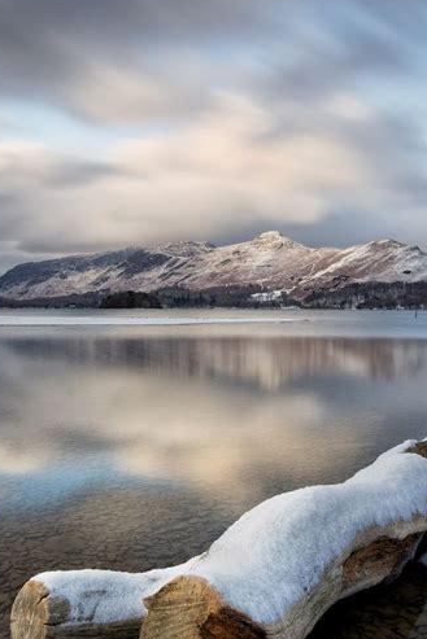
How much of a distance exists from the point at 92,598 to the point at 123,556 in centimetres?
247

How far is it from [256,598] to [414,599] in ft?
10.2

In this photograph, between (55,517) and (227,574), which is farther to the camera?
(55,517)

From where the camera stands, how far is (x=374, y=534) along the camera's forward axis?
7556 millimetres

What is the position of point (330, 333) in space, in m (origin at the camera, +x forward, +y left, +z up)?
(75.54, -14.57, -1.87)

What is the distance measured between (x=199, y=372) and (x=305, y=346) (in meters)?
21.2

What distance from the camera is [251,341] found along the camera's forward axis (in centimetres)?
5849

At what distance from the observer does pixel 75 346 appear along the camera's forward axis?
5107 cm

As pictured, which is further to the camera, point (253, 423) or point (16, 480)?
point (253, 423)

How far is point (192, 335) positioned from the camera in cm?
6961

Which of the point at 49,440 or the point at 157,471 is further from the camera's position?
the point at 49,440

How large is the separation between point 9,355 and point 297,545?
38.8 metres

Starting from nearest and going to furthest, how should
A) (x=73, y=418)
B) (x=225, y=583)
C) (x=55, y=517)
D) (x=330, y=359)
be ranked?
(x=225, y=583) → (x=55, y=517) → (x=73, y=418) → (x=330, y=359)

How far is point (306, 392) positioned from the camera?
81.2 feet

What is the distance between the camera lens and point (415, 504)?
27.6 feet

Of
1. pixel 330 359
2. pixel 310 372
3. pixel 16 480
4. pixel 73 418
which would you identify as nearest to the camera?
pixel 16 480

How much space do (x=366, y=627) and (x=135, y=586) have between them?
2793mm

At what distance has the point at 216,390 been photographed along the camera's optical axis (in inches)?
1000

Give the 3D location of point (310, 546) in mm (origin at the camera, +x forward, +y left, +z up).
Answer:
(6584, -1069, -2499)

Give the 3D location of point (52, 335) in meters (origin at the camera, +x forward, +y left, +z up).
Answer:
(69.09, 18.13, -1.85)

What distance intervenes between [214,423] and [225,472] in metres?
5.21

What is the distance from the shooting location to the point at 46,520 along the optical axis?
10205 millimetres

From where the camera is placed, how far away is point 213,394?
2426cm
